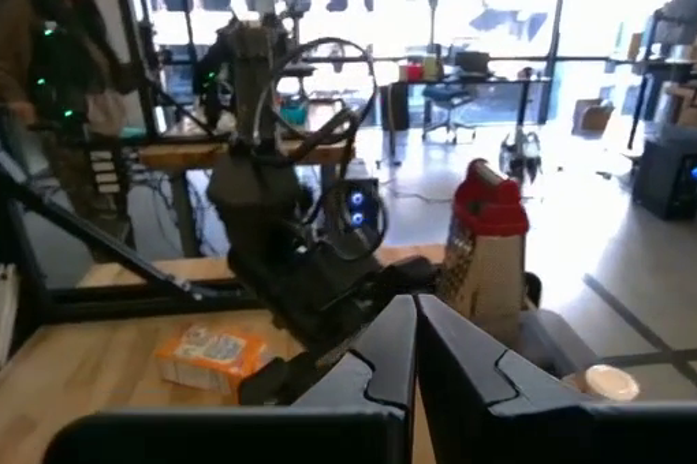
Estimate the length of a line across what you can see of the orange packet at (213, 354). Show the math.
True span ≈ 7.6 cm
Endpoints: (204, 389), (220, 330)
Apparent span = √((220 − 204)² + (389 − 330)²) = 61 px
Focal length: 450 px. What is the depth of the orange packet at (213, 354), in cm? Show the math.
Depth = focal length × true span / apparent span = 450 × 7.6 / 61 = 56.1 cm
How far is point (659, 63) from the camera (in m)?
3.655
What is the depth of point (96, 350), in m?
0.618
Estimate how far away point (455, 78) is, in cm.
430.1
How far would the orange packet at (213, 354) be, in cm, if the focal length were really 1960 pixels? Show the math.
Depth = focal length × true span / apparent span = 1960 × 7.6 / 61 = 244.2 cm
